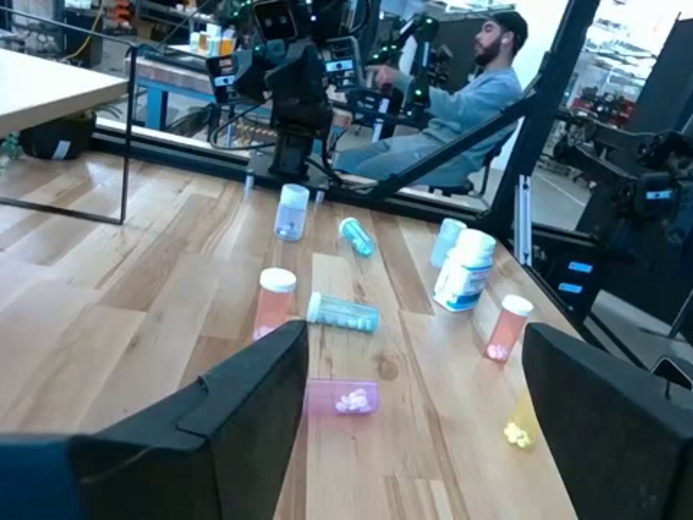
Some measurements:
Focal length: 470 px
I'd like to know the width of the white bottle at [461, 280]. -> 48 mm.
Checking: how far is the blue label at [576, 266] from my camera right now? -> 851 mm.
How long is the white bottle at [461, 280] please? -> 89 mm.
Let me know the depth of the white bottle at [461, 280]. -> 501 mm.
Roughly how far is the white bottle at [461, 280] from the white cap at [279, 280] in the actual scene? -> 220 mm.
